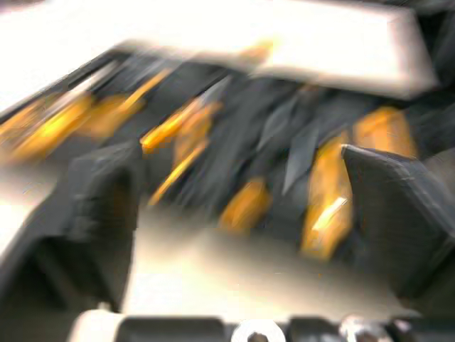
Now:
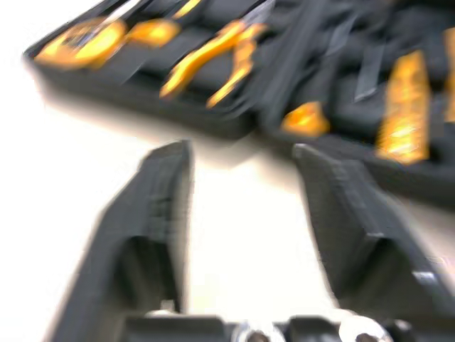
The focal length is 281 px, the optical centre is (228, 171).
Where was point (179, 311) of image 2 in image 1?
on the gripper
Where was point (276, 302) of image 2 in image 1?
out of view
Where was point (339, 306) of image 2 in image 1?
on the gripper
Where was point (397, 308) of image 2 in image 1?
on the gripper
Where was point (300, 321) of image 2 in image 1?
on the gripper
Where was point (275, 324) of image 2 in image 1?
on the gripper
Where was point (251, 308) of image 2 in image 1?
out of view
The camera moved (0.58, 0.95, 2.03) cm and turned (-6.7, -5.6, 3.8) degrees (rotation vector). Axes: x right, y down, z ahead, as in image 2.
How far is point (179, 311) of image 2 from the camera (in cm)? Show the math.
Match in image 1: it moves with the camera, so can't triangulate
Depth ≈ 7.0 cm
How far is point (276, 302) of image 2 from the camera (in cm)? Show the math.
Match in image 1: out of view, so can't triangulate
Depth ≈ 12.7 cm
